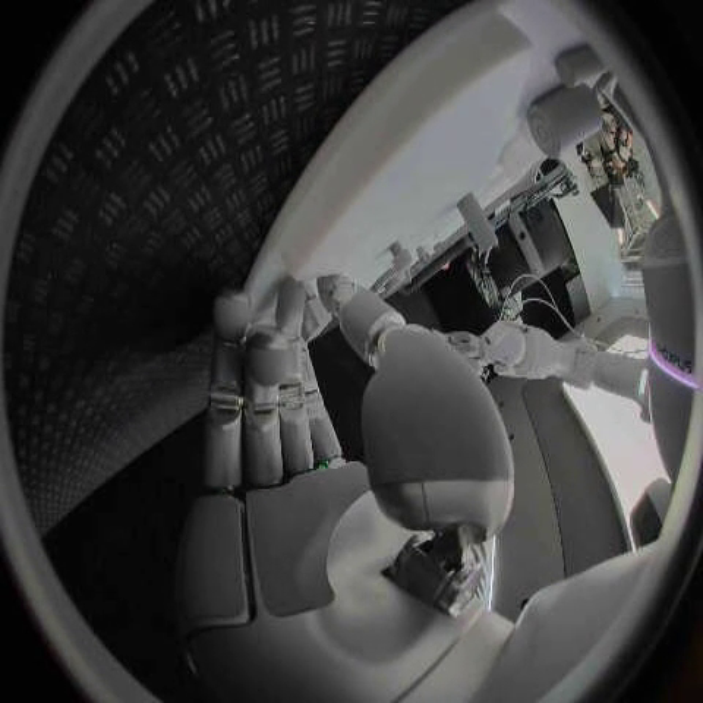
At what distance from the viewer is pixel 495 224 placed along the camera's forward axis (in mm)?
803

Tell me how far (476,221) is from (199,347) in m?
0.198

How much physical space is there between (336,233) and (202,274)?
51 mm

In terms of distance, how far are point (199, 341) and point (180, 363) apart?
1.9 cm

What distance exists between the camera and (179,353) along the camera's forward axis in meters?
0.085

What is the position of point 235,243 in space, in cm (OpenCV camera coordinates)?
(-4.0, -3.1, 6.1)

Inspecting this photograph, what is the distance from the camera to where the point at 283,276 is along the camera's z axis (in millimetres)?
94

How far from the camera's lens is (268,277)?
86 mm

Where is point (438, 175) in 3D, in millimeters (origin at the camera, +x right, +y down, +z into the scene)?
(40, -61, 66)

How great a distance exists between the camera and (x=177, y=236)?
0.133 ft

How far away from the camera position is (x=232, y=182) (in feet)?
0.135

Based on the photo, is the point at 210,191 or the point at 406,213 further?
the point at 406,213

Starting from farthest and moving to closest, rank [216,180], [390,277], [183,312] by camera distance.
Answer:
[390,277]
[183,312]
[216,180]

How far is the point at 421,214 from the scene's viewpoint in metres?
0.100

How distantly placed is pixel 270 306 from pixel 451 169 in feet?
0.377

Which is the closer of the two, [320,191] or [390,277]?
[320,191]

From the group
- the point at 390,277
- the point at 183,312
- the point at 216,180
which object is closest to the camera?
the point at 216,180

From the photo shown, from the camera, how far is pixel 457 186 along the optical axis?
0.294ft

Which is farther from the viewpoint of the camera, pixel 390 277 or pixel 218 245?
pixel 390 277

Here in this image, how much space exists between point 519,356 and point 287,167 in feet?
1.763

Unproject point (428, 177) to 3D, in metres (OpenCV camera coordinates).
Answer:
(0.034, -0.057, 0.065)

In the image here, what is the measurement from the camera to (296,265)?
0.227 feet
